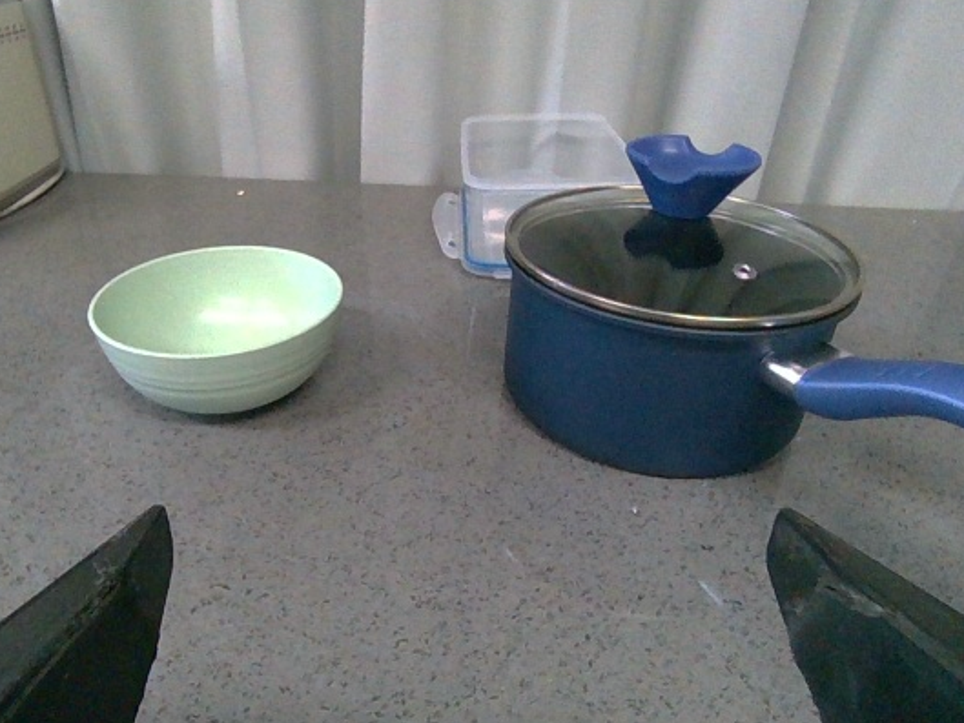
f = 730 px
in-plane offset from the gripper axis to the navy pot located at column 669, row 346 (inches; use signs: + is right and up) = (+4.2, -3.0)
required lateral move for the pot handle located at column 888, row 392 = right
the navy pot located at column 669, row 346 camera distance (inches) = 12.0
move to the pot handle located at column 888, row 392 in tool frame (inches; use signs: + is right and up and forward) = (+6.7, -2.7, +5.7)
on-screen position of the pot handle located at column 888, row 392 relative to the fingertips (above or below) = above
